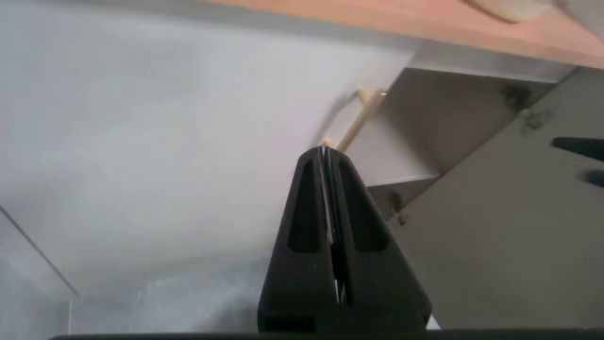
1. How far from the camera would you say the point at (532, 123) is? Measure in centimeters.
54.3 centimeters
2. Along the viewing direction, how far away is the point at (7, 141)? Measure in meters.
0.252 meters
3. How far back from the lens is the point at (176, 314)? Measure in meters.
0.738 meters
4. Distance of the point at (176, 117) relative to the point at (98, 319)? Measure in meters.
0.629 meters
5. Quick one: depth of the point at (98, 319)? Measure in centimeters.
67.5 centimeters
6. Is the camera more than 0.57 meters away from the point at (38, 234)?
no
